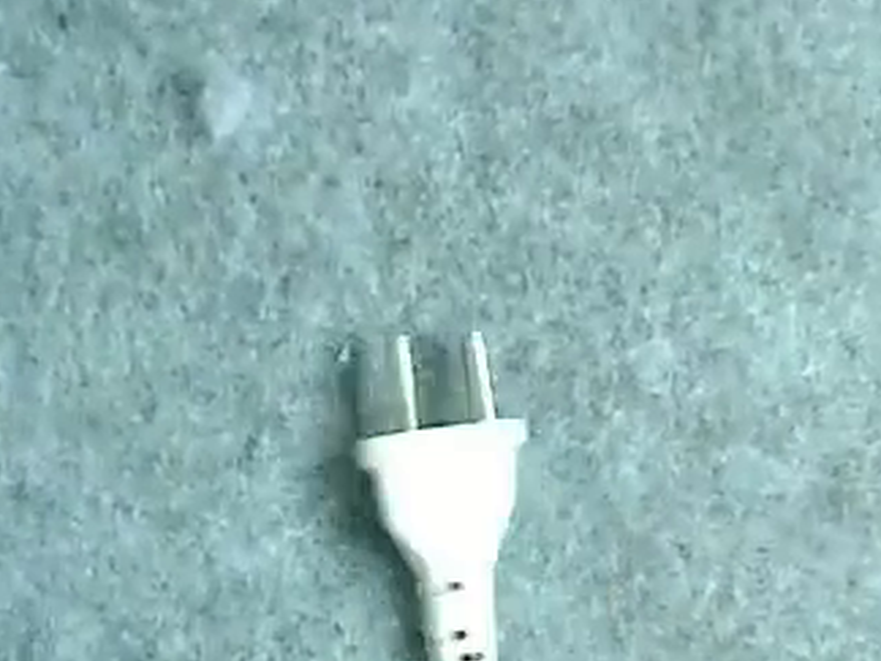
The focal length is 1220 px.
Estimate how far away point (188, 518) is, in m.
0.184
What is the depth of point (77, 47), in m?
0.184
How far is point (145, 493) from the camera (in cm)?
18.3
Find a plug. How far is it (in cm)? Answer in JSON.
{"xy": [447, 474], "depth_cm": 18.0}
